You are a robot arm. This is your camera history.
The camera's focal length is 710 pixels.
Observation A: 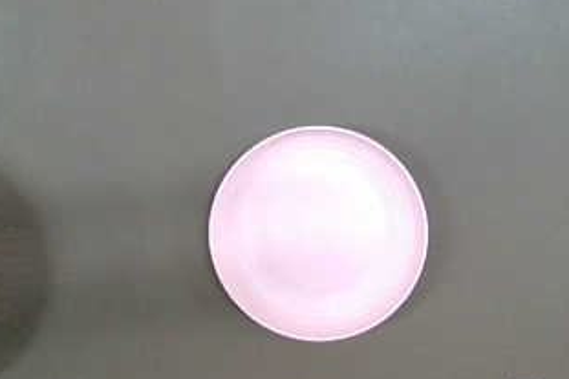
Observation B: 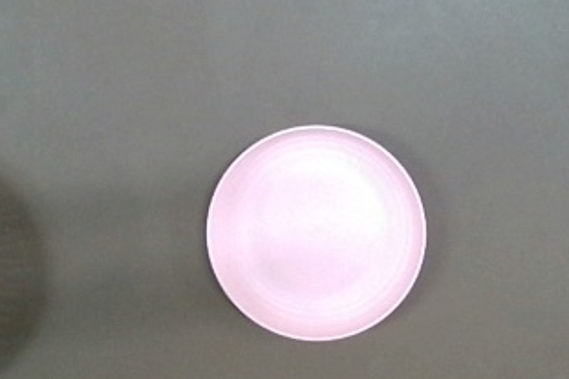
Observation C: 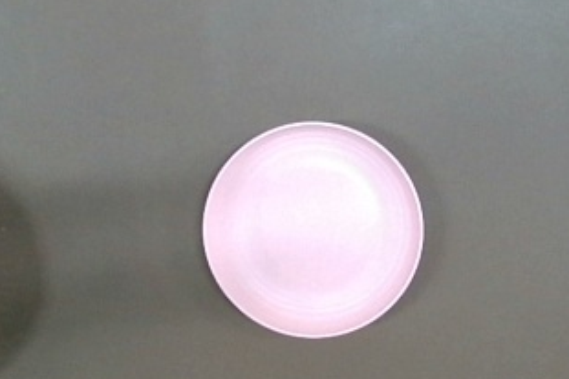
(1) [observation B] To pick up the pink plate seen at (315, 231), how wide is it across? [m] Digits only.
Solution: 0.200
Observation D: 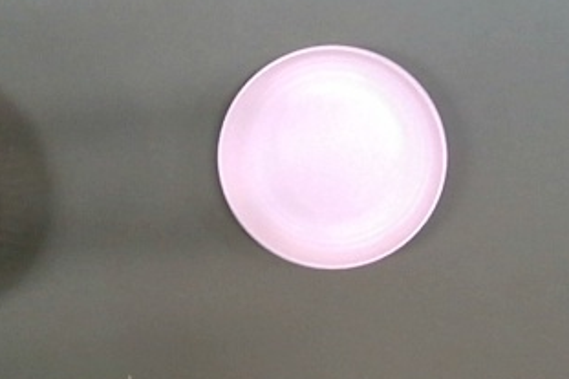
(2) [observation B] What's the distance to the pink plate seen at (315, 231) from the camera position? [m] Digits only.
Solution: 0.657
